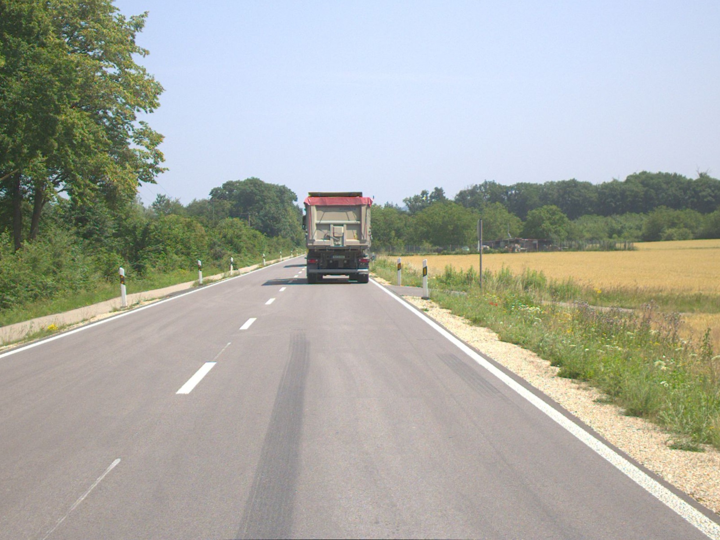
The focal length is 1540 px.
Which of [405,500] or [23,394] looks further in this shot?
[23,394]

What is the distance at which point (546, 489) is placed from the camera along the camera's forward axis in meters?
9.62

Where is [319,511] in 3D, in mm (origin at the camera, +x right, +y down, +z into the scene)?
(-234, 1391, 8944)

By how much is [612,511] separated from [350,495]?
1.60 meters

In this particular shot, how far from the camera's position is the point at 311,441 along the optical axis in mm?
11959

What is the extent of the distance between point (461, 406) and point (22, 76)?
134 feet

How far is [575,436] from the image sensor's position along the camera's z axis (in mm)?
12334

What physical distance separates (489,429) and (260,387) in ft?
13.5

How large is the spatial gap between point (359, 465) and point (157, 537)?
2.74m

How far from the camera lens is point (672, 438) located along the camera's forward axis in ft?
42.7

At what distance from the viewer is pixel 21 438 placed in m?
12.5

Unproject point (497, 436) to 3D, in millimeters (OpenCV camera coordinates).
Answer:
(1111, 1332, 12465)

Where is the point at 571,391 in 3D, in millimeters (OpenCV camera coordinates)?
(2268, 1293, 16585)

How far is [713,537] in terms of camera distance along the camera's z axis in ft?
26.7

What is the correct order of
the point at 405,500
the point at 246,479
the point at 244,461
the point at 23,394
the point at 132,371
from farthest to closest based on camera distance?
the point at 132,371 > the point at 23,394 > the point at 244,461 > the point at 246,479 > the point at 405,500

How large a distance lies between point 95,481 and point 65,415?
14.0 ft

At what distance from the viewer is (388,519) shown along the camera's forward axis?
8695mm

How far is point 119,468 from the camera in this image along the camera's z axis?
411 inches

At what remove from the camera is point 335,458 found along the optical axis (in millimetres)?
10979

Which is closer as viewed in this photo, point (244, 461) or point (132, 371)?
point (244, 461)

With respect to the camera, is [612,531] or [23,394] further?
[23,394]

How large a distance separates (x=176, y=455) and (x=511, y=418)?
3706 millimetres

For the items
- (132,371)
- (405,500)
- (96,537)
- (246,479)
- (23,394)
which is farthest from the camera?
(132,371)
